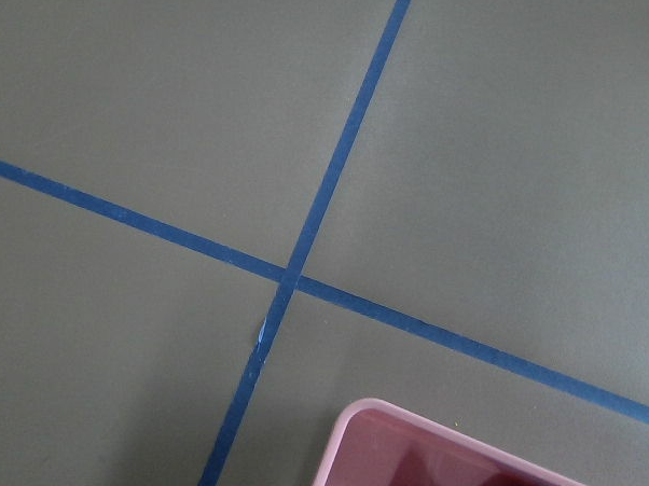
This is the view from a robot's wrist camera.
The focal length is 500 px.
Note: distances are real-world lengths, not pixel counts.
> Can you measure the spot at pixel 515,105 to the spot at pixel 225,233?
22.6 cm
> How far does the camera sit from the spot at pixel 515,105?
36.2 cm
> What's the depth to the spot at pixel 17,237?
31.9 cm
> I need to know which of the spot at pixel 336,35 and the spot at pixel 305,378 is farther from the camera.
the spot at pixel 336,35
